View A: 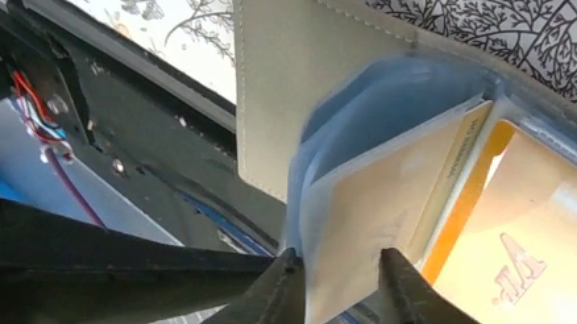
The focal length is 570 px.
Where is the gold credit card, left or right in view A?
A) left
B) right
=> B)
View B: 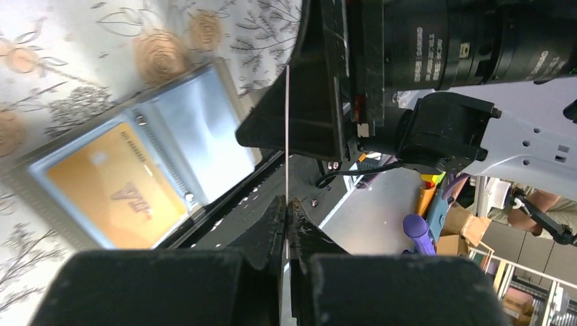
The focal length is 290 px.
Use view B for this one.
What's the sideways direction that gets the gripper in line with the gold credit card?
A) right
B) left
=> B)
